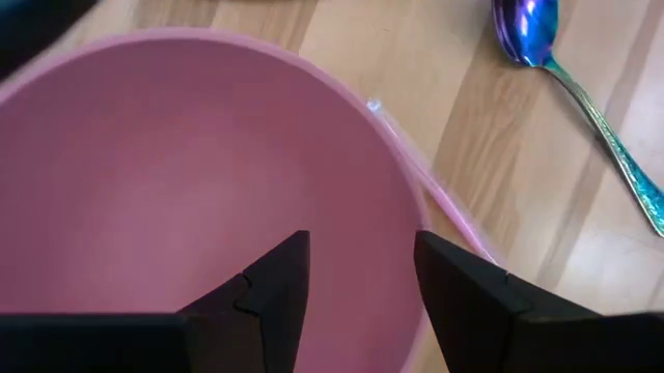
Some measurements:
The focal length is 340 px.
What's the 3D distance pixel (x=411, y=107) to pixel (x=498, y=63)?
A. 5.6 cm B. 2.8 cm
A. 5.6 cm
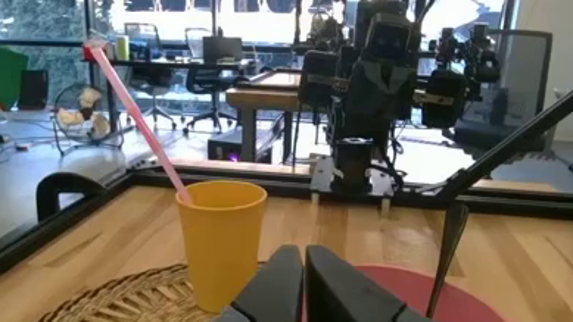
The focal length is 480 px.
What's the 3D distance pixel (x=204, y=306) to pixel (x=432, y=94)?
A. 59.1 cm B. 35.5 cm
B. 35.5 cm
